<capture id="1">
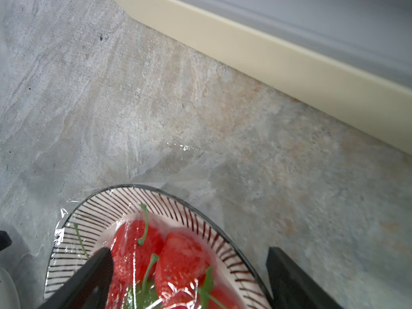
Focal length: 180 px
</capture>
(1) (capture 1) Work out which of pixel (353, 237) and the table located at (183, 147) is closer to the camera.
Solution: pixel (353, 237)
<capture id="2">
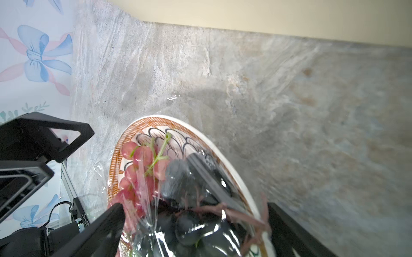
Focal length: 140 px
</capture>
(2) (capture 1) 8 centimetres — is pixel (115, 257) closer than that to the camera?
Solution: nope
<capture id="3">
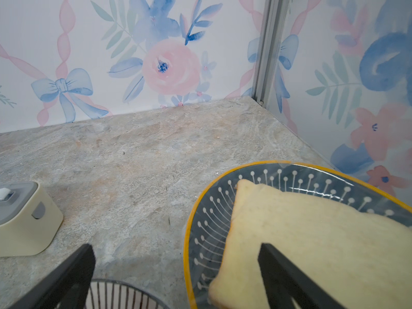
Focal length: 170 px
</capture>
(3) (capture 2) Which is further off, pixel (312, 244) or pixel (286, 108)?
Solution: pixel (286, 108)
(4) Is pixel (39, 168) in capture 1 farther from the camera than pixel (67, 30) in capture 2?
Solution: nope
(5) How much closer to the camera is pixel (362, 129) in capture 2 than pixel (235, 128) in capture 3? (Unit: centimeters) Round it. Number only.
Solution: 30
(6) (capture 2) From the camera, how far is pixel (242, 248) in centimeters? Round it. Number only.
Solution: 8
